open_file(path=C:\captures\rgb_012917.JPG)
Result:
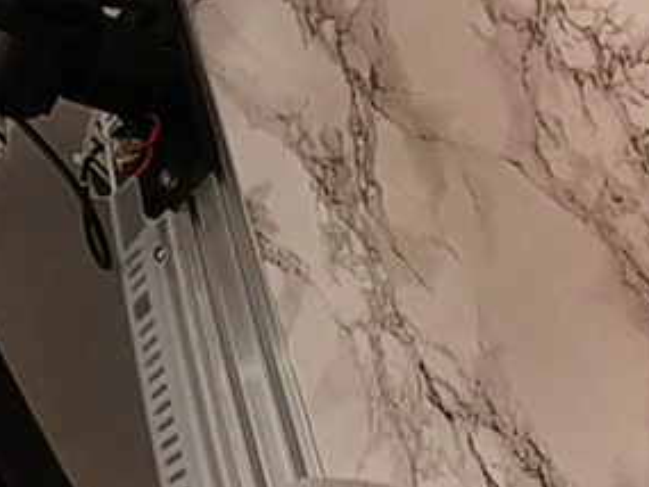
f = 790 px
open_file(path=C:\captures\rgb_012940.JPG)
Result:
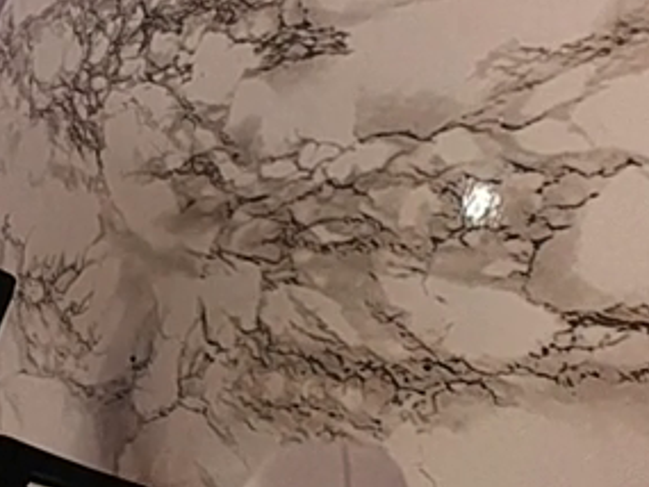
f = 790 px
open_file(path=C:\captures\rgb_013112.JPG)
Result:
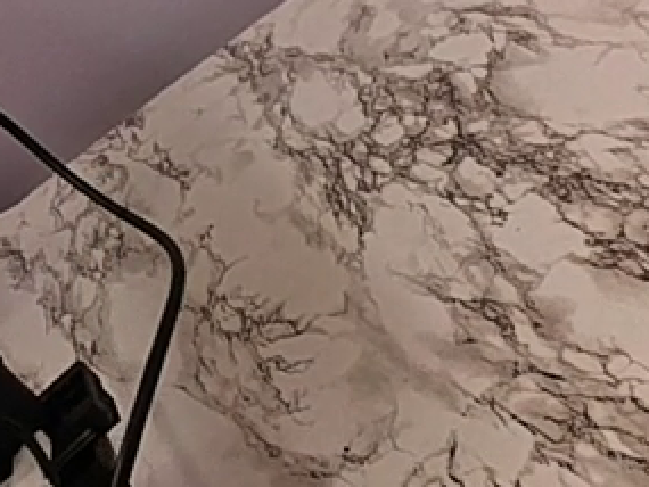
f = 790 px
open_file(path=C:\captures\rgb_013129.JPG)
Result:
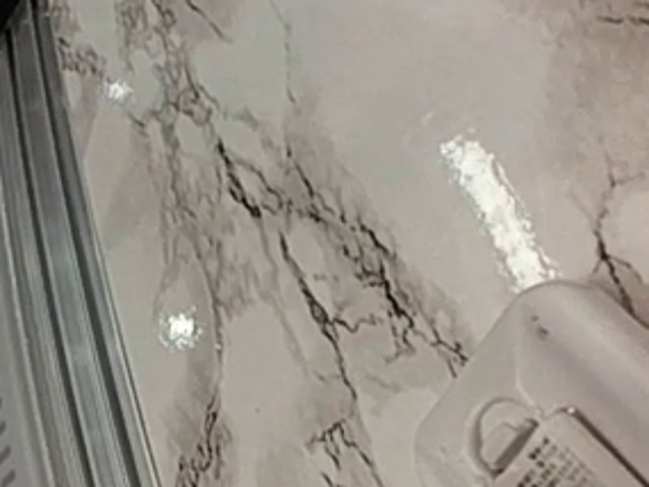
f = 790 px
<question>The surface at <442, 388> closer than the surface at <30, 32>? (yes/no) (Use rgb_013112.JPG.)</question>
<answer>Yes</answer>
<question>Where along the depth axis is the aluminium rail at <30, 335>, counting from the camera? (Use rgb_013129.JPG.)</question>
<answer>301 millimeters</answer>
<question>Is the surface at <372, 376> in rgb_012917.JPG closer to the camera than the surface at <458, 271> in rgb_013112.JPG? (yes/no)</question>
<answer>Yes</answer>
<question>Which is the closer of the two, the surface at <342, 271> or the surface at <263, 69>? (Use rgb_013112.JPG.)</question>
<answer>The surface at <342, 271></answer>
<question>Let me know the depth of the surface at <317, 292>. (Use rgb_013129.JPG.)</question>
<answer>189 millimeters</answer>
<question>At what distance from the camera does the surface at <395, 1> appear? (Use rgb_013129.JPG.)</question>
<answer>180 millimeters</answer>
